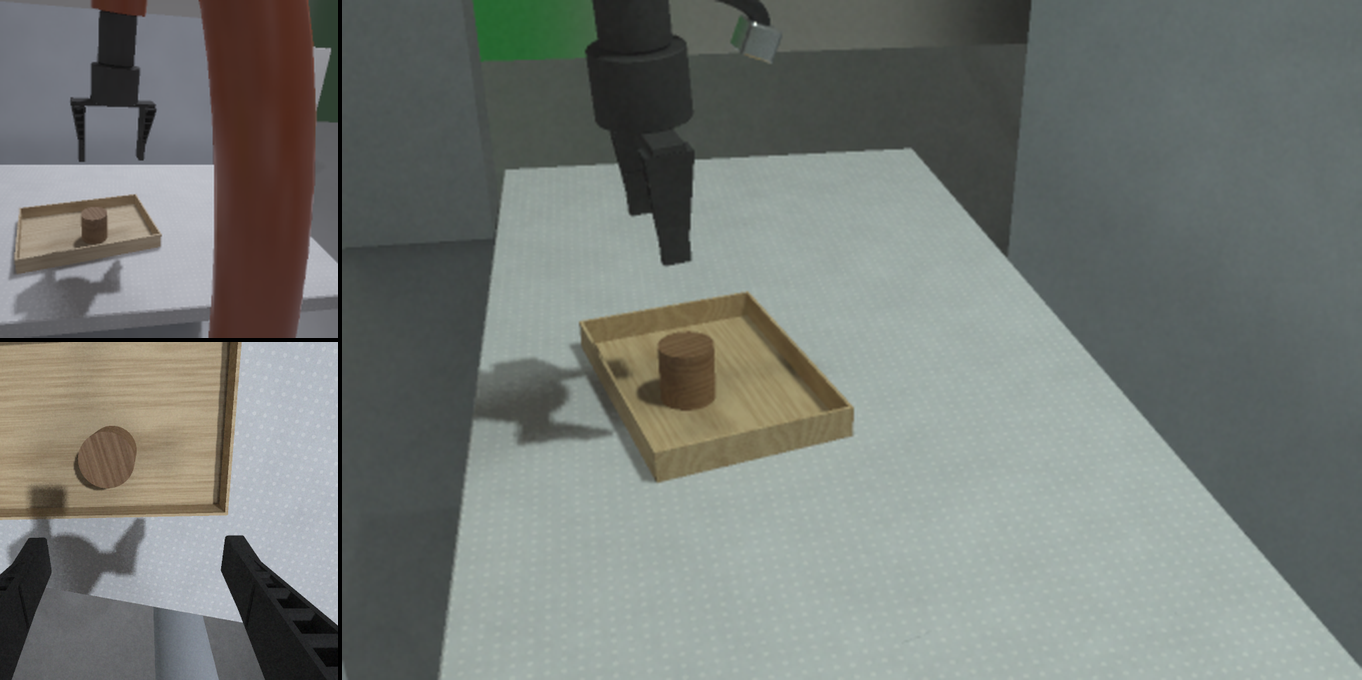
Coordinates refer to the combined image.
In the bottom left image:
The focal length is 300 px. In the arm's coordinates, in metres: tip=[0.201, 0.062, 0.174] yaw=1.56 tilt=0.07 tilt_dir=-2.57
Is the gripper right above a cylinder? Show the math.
Cylinder: pixel (108, 457)
Going straight down, the gripper lands at: (141, 474)
Offset right in the image ≈ -0.025 m
Offset up in the image ≈ 0.027 m
Image right, in the arm's axes = (cos(yaw), sin(yaw)) = (cos(1.56), sin(1.56)) = (0.011, 1.000)
Image up, in the arm's axes = (-sin(yaw), cos(yaw)) = (-1.000, 0.011)
Move = offset right * image right + offset up * image up = -0.025 * (0.011, 1.000) + 0.027 * (-1.000, 0.011) = (-0.027, -0.025) m
New position = tip + move = (0.201, 0.062) + (-0.027, -0.025) = (0.174, 0.037) m
Distance to move = sqrt((-0.027)^2 + (-0.025)^2) = 0.037 m
Lined up (within 0.02 m)? 0.037 >= 0.02, so no
